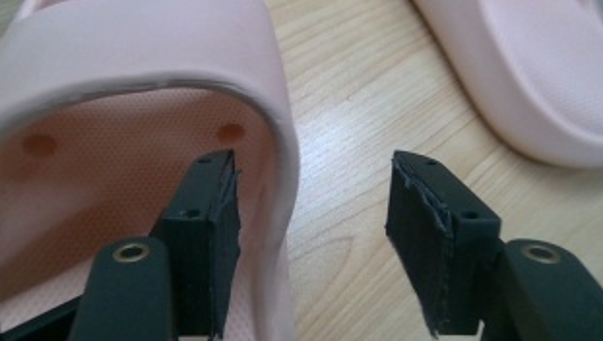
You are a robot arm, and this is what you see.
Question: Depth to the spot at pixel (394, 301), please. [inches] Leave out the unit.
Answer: 6.4

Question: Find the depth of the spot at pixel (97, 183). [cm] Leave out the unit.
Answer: 14.5

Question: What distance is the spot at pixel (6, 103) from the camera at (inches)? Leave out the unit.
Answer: 3.0

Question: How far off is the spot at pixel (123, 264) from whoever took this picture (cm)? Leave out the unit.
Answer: 6.9

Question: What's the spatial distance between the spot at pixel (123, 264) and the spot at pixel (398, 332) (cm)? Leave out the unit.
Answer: 11.8

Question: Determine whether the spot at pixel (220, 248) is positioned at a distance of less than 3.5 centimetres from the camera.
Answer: No.

